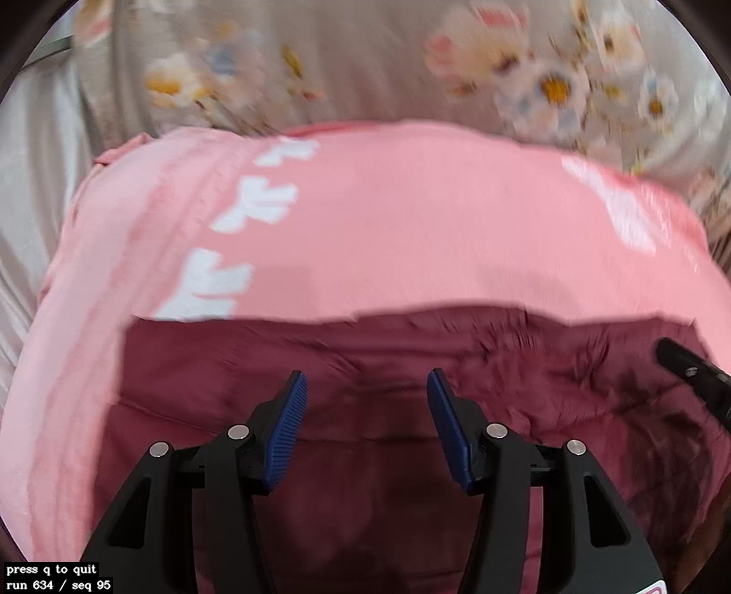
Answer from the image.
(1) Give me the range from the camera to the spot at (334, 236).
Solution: roughly 11.1 inches
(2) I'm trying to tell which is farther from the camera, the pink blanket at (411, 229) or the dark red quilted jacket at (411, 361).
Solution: the pink blanket
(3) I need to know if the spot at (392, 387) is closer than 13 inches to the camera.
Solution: yes
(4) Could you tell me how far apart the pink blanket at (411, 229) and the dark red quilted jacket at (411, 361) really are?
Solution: roughly 7.1 inches
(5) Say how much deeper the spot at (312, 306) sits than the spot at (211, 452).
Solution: roughly 6.4 inches
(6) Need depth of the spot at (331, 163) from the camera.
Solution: roughly 14.6 inches
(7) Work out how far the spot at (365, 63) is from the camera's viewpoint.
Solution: roughly 13.0 inches
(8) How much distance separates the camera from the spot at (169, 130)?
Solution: roughly 15.8 inches
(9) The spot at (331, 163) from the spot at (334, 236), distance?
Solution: roughly 6.4 inches
